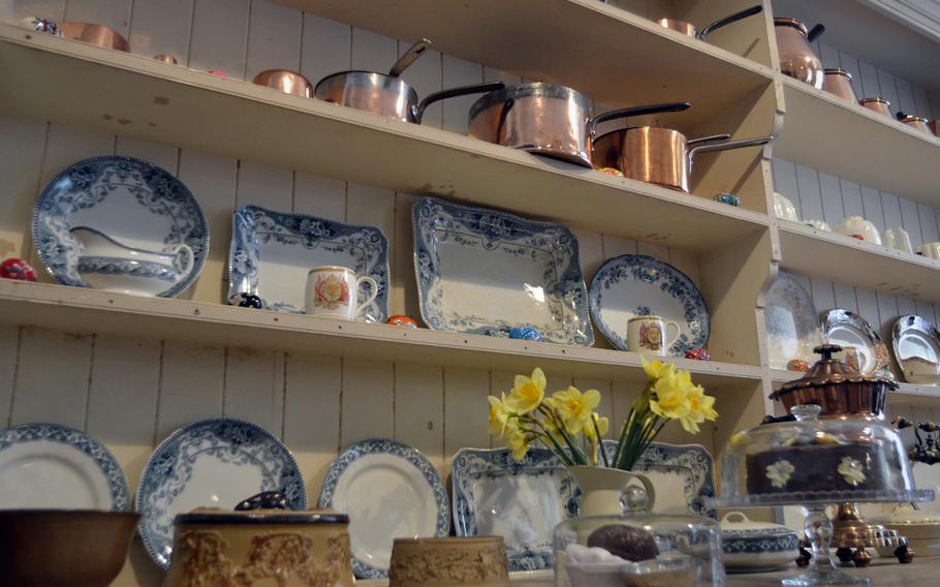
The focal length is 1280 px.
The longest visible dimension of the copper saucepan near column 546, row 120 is 0.337 metres.
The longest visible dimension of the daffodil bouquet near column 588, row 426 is 0.327 metres.
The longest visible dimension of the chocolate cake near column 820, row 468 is 0.212 metres.
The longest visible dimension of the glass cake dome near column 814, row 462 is 0.259 metres.
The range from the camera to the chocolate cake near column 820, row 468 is 1.765 metres.
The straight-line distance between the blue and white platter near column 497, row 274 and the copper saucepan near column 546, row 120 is 0.282 metres.
